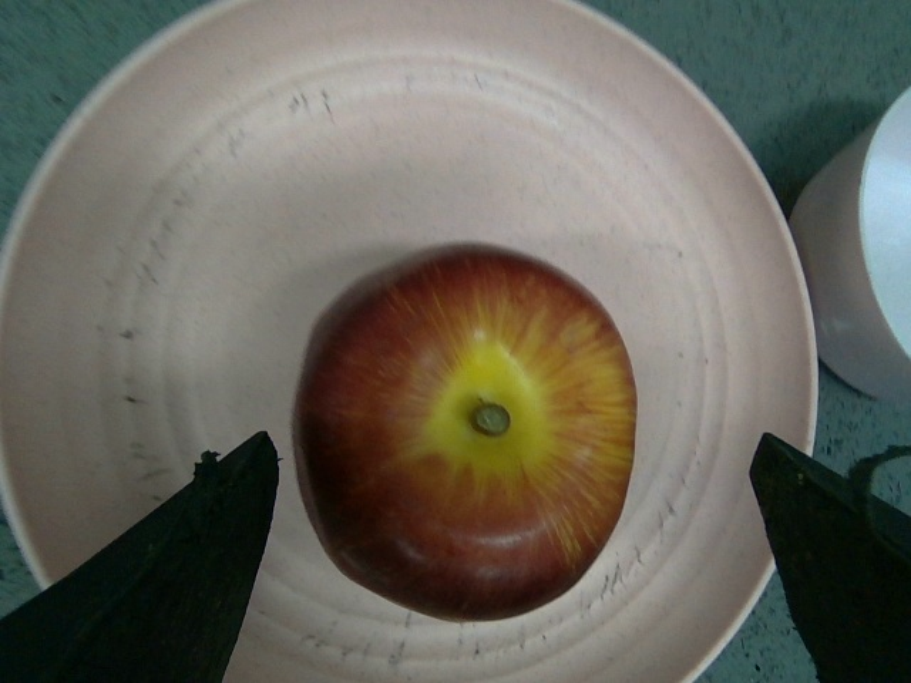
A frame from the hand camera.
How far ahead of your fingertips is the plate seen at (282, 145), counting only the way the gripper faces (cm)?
10.1 centimeters
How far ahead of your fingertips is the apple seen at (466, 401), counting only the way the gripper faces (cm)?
0.6 centimeters
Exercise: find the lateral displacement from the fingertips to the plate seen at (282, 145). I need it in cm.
Left: 6.2 centimeters
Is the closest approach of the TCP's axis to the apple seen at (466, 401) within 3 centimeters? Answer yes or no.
Yes
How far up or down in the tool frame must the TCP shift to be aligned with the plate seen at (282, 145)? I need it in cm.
Up: 3.5 centimeters
